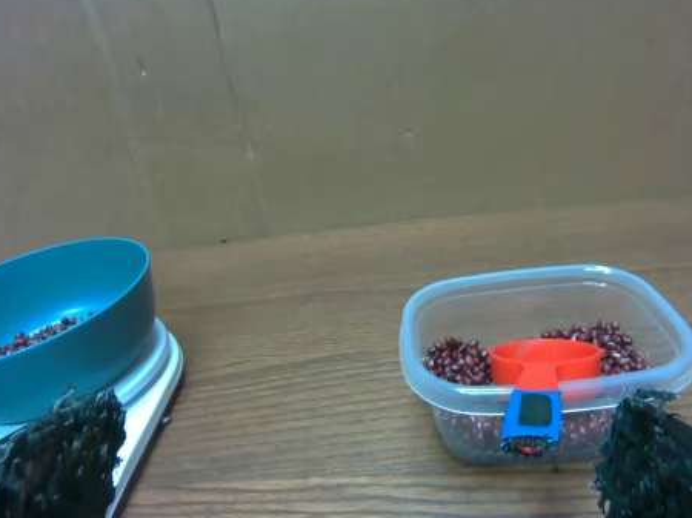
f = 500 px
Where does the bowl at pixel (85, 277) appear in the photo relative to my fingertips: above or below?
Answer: Above
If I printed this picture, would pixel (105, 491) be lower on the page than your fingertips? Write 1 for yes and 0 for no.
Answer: 1
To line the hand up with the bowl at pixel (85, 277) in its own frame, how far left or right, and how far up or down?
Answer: Left by 25.2 centimeters, down by 14.0 centimeters
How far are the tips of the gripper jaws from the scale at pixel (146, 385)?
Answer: 32.2 centimeters
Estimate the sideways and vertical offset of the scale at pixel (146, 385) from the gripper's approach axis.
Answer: Left by 16.4 centimeters, down by 17.7 centimeters
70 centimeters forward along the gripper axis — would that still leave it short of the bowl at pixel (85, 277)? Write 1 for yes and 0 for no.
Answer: 0
